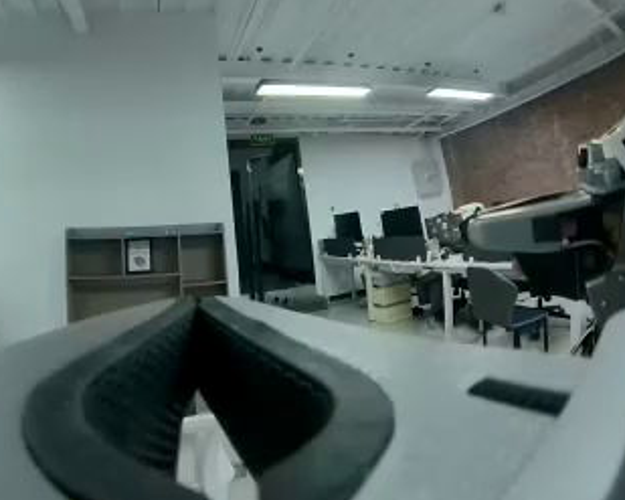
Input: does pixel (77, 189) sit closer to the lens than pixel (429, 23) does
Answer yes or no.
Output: Yes
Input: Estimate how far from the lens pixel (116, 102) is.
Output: Roughly 1.42 m.
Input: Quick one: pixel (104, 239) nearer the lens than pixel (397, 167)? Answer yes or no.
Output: Yes
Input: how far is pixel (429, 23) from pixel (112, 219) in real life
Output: 3.23 m
